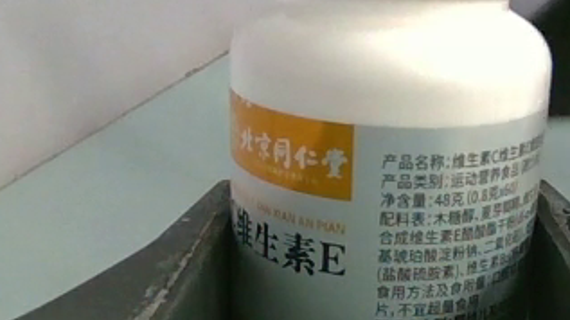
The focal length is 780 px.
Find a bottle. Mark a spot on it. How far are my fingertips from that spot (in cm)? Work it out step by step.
Where the fingertips would meet: pixel (390, 204), depth ≈ 14.9 cm
Bottle: pixel (387, 195), depth ≈ 10.3 cm
Forward = object depth - fingertip depth = 10.3 - 14.9 = -4.6 cm
Right of the fingertips ≈ 0.0 cm
Down from the fingertips ≈ -0.7 cm
Distance = √(forward² + right² + down²) = √((-4.6)² + 0.0² + (-0.7)²) = 4.7 cm
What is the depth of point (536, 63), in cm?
11.0
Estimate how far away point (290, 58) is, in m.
0.105
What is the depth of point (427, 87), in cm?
10.0
